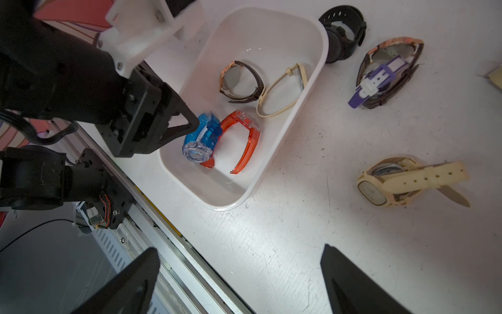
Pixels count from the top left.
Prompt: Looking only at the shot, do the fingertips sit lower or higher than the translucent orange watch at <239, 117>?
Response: Lower.

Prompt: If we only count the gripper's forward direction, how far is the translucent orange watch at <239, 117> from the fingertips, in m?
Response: Approximately 0.194m.

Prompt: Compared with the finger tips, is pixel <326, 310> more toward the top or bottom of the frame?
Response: Bottom.

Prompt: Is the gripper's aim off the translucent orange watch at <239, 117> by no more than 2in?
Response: Yep.

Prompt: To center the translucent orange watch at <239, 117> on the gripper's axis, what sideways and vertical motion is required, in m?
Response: Left 0.009m; up 0.020m.

